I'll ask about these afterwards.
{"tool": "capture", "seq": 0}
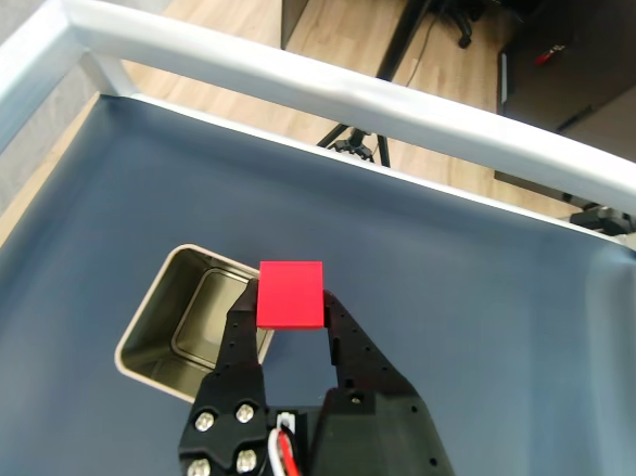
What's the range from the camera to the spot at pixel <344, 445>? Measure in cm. 7.0
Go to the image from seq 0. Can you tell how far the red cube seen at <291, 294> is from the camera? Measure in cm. 12.7
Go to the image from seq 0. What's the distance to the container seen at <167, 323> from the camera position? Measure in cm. 20.4
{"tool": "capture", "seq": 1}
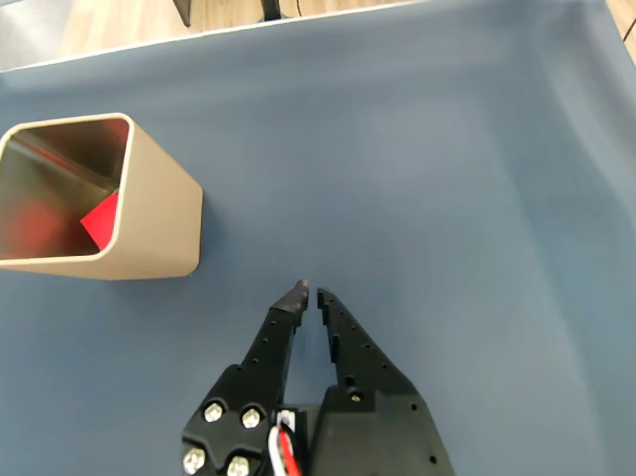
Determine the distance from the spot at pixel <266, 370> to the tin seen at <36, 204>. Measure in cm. 17.6
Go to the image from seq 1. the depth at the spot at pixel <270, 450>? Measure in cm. 6.9
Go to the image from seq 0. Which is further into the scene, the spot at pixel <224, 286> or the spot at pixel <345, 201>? spot at pixel <345, 201>
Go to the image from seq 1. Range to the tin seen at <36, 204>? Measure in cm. 14.8
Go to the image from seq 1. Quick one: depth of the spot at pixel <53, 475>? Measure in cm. 15.8
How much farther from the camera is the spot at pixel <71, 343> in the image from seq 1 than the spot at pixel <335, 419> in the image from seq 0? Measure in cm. 10.3
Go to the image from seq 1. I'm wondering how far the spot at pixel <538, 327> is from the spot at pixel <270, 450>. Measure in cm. 17.8
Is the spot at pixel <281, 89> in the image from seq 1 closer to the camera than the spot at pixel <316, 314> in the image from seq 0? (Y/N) N.
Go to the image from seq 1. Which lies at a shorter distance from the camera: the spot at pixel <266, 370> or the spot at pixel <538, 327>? spot at pixel <266, 370>
